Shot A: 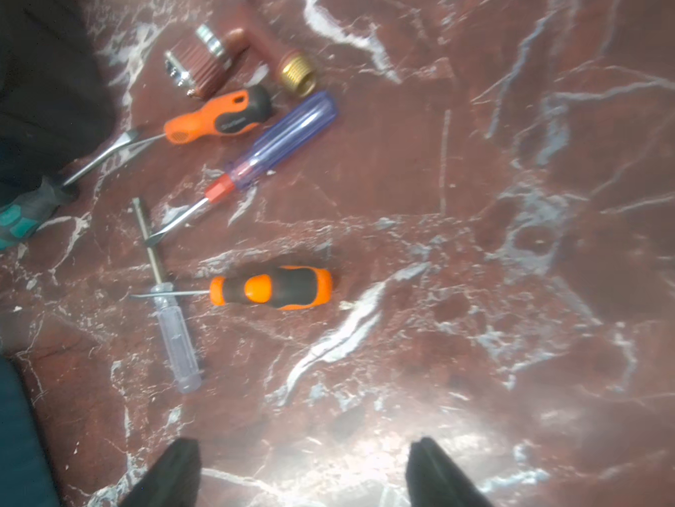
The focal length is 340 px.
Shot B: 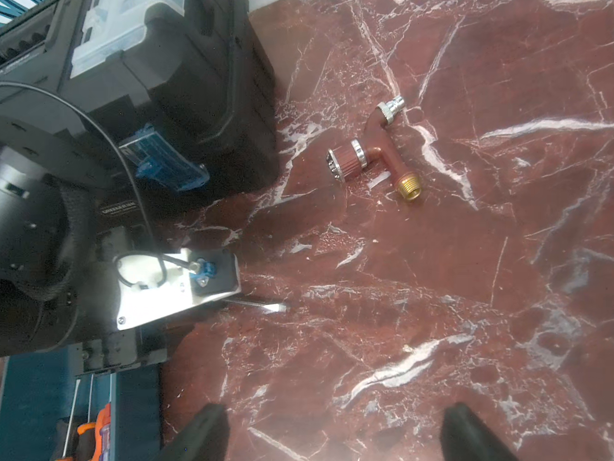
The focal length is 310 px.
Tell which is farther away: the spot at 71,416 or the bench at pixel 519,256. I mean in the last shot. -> the spot at 71,416
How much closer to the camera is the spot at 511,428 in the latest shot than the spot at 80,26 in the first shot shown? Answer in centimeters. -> 5.6 centimetres
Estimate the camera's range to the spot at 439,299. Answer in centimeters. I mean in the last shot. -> 27.0 centimetres
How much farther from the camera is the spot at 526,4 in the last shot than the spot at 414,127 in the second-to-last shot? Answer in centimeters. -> 11.2 centimetres
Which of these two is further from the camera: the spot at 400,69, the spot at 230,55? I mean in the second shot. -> the spot at 400,69
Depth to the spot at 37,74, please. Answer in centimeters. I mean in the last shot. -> 30.3 centimetres
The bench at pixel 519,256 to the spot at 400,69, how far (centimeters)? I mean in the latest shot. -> 24.4 centimetres
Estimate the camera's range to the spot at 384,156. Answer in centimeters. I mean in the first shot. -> 22.3 centimetres
